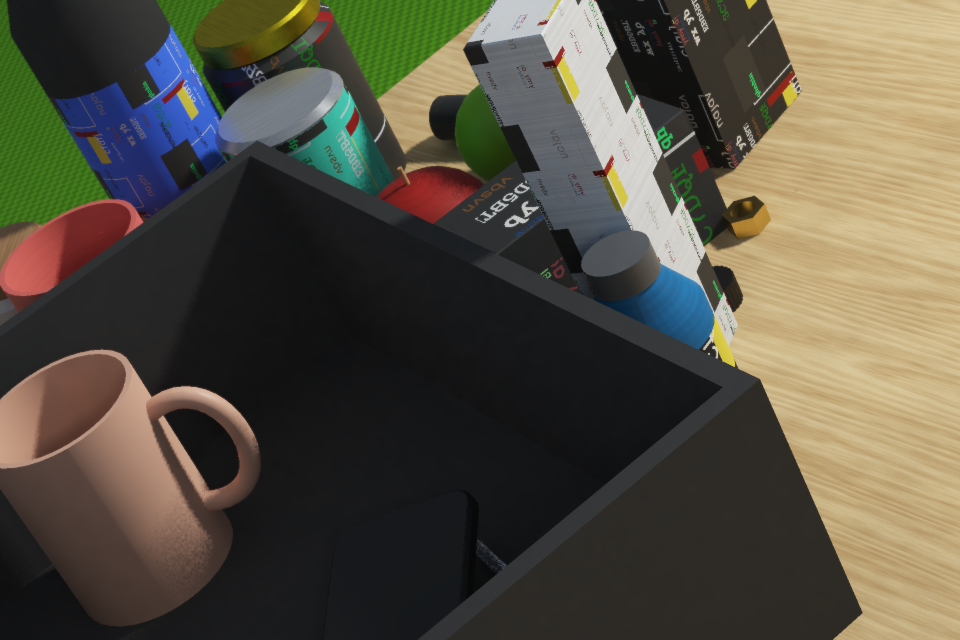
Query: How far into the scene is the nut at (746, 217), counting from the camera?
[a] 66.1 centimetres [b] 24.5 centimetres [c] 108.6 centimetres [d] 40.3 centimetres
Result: c
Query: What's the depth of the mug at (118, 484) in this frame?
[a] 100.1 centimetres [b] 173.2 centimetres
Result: a
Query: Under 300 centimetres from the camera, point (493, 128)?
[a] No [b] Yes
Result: b
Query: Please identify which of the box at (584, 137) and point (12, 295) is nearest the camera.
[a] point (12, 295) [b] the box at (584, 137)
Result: b
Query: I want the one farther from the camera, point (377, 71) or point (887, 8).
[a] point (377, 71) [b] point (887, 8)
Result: a
